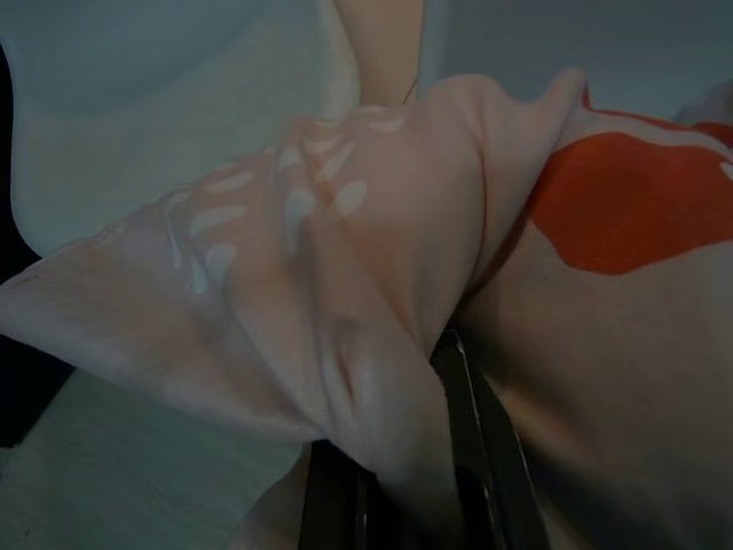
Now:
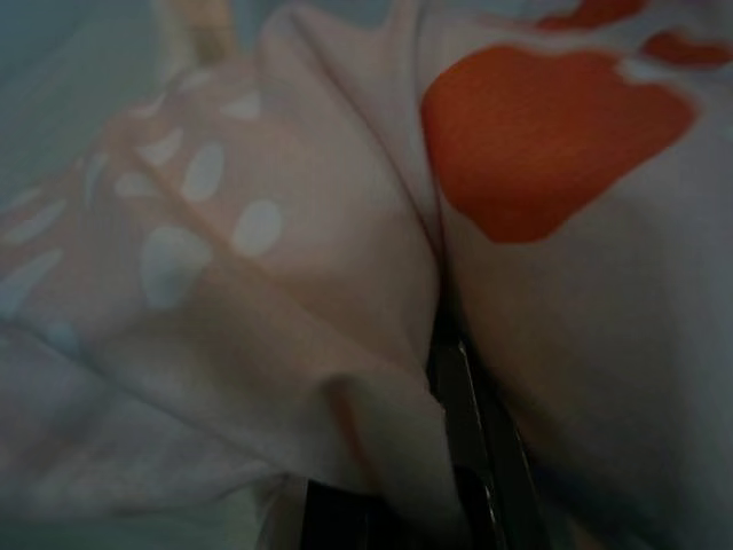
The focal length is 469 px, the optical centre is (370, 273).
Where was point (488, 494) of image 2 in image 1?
on the gripper
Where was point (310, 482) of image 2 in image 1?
on the gripper
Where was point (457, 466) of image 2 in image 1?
on the gripper
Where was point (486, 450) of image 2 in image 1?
on the gripper
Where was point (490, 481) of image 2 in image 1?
on the gripper
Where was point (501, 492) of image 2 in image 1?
on the gripper
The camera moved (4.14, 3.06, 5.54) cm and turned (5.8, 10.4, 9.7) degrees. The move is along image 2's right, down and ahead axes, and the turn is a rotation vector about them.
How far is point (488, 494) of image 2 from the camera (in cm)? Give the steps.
Same point in image 1: it moves with the camera, so can't triangulate
Depth by eye ~ 6.1 cm
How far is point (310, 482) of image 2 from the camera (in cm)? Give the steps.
Same point in image 1: it moves with the camera, so can't triangulate
Depth by eye ~ 6.2 cm
